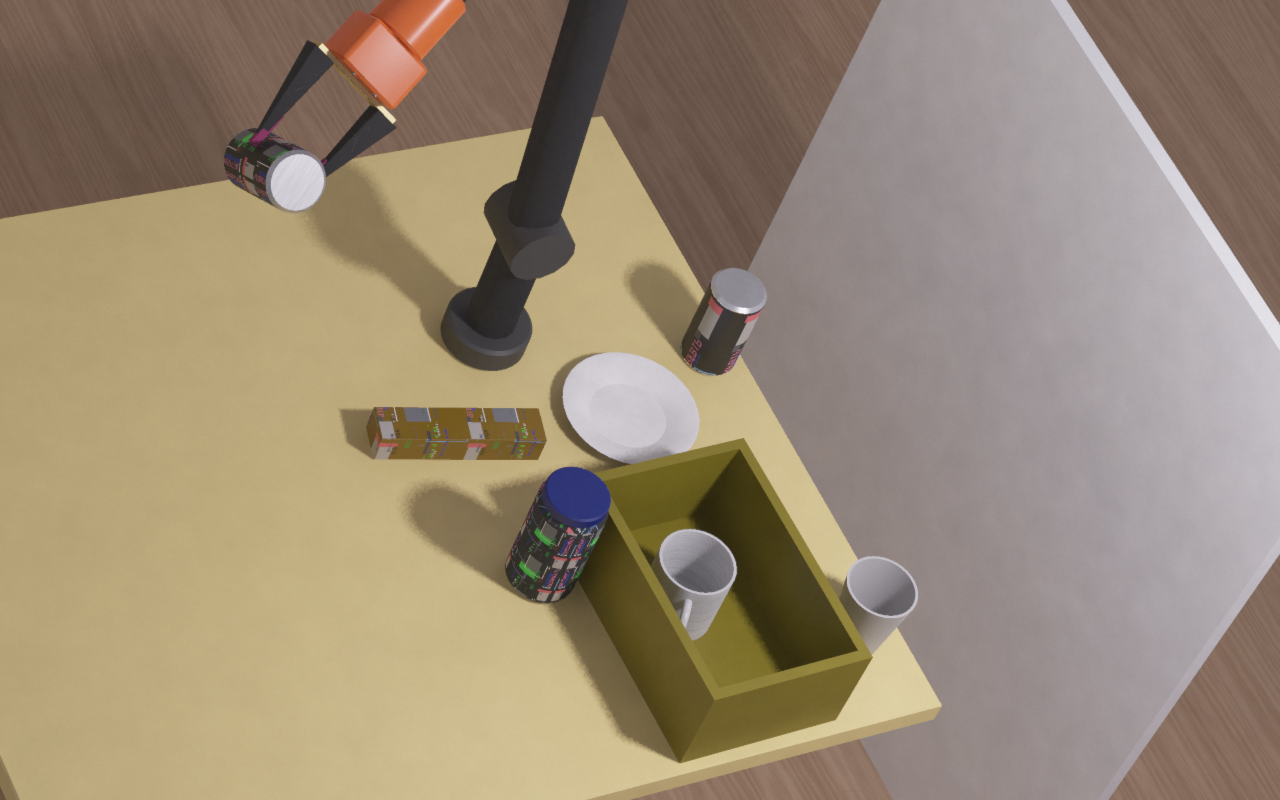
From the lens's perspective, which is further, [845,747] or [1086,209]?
[845,747]

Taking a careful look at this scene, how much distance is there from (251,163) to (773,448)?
77.9 cm

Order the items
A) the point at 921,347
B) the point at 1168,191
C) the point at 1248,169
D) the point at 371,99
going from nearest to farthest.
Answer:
the point at 371,99, the point at 1168,191, the point at 921,347, the point at 1248,169

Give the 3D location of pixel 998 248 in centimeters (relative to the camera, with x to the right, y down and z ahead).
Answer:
(42.4, -17.9, 495.3)

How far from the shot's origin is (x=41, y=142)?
18.508 feet

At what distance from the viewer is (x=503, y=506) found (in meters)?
4.561

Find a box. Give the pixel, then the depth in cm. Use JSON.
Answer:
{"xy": [455, 433], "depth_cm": 455.6}

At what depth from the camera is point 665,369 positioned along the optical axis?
15.529 feet

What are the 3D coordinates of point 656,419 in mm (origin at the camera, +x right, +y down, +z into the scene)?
(19, 22, 4700)

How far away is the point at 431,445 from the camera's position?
179.11 inches

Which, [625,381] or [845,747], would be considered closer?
[625,381]

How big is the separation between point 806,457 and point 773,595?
87.3cm

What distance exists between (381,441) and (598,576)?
0.278 meters

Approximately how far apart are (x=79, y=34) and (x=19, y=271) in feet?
4.196

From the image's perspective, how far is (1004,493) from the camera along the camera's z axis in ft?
16.521

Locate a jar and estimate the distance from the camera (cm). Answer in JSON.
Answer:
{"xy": [558, 534], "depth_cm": 439.9}

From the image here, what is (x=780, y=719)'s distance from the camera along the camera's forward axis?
4445 millimetres

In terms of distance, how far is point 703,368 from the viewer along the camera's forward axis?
15.609 ft

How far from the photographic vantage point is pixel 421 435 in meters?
4.540
